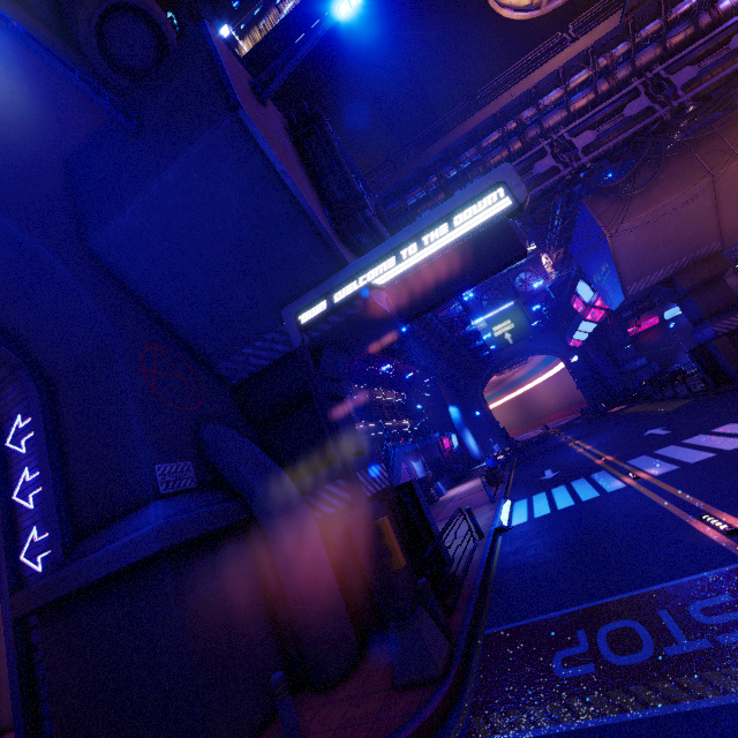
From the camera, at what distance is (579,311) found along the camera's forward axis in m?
35.9

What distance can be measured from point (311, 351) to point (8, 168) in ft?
25.4

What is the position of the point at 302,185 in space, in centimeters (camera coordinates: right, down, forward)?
(-153, -424, 852)

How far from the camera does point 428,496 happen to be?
2734 centimetres

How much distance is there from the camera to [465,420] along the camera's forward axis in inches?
1962

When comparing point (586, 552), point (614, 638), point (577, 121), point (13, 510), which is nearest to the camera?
point (614, 638)

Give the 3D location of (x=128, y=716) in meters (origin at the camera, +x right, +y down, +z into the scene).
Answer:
(-4.16, 6.02, 6.39)

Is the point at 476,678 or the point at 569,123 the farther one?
the point at 569,123

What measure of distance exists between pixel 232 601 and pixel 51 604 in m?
3.57

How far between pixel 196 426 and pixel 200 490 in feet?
5.36

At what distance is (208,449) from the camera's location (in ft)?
28.9

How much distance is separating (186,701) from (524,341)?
54681mm

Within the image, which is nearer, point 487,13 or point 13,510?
point 13,510

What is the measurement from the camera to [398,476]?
974 inches

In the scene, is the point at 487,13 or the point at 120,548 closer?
the point at 120,548

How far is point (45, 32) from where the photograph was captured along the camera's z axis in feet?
34.9

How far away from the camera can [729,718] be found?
3.54 m

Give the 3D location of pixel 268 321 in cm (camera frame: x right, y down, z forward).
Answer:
(-267, -127, 977)

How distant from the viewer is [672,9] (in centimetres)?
1852

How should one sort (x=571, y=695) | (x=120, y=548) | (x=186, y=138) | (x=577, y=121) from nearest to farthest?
1. (x=571, y=695)
2. (x=120, y=548)
3. (x=186, y=138)
4. (x=577, y=121)

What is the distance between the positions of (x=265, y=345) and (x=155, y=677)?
711 cm

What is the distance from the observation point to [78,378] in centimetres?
871

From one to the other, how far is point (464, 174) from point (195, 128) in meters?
19.2
